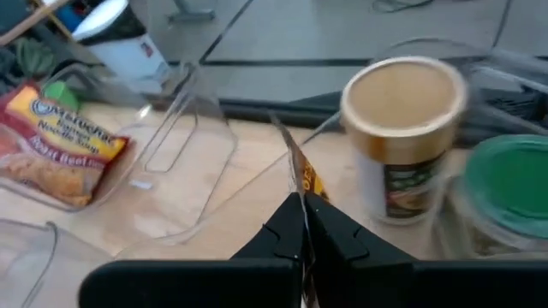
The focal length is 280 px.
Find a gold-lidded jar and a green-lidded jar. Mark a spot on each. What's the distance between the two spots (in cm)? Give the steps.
Gold-lidded jar: at (404, 138), depth ~ 13.0 cm
Green-lidded jar: at (507, 183), depth ~ 10.3 cm
Offset in the image plane ~ 3.3 cm
Depth offset = 13.0 - 10.3 = 2.7 cm
Total distance = sqrt(offset in the image plane**2 + depth offset**2) = sqrt(3.3**2 + 2.7**2) = 4.3 cm
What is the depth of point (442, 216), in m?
0.20
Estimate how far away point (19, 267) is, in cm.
33.0
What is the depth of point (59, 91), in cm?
51.5
